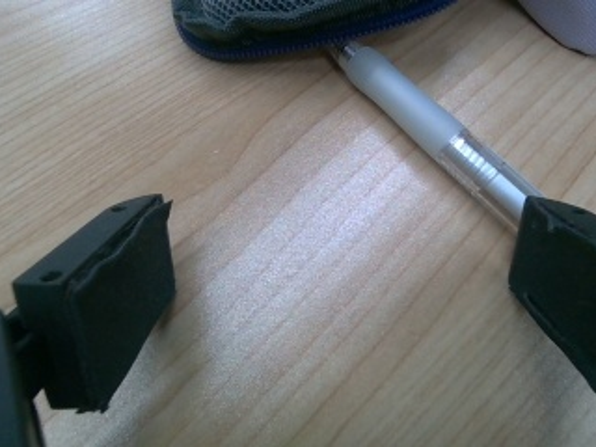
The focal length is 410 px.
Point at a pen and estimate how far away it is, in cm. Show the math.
Position in the image: (474, 164)
Edge pixels: (419, 145), (447, 113)
Span in pixels = √((447 − 419)² + (145 − 113)²) = 43 px
True span ≈ 1.1 cm
Distance = focal length × true span ÷ span in pixels = 410 × 1.1 ÷ 43 = 10.5 cm
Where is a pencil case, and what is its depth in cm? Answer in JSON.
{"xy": [233, 30], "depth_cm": 11.5}
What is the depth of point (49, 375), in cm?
6.2
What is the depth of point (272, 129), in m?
0.119
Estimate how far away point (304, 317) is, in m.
0.097
